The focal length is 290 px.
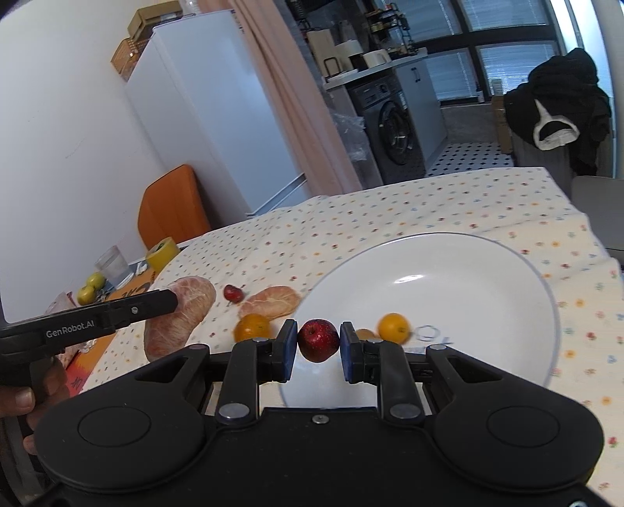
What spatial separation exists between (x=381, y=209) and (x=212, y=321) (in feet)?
0.920

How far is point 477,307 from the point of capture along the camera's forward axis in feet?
0.672

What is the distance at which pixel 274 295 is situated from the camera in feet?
1.038

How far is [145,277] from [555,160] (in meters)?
1.328

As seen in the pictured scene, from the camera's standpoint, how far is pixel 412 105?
185.9 cm

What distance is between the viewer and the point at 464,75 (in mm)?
1964

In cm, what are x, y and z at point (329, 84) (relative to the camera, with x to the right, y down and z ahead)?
(4.6, -91.1, 134.2)

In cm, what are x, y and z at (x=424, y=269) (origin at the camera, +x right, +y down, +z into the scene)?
(9.3, 1.0, 25.1)

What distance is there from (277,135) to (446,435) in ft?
4.009

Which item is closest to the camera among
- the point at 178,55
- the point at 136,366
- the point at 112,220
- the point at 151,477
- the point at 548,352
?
the point at 151,477

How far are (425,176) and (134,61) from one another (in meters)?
1.997

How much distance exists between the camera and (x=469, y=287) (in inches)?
8.63

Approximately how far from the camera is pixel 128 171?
114.4 centimetres

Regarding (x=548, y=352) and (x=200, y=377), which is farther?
(x=548, y=352)

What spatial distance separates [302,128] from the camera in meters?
1.152

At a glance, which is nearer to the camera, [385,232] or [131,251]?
[385,232]

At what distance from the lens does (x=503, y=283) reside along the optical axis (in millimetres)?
195

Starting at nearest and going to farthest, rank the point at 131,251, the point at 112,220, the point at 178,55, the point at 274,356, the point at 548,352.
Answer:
the point at 274,356 < the point at 548,352 < the point at 178,55 < the point at 112,220 < the point at 131,251

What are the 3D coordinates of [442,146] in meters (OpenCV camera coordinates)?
(1.068, -0.983, 2.274)

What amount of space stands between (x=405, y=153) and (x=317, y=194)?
2.902 feet

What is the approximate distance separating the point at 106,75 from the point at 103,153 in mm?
423

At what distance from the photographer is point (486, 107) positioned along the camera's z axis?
1916mm

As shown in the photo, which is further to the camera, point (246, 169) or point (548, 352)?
point (246, 169)
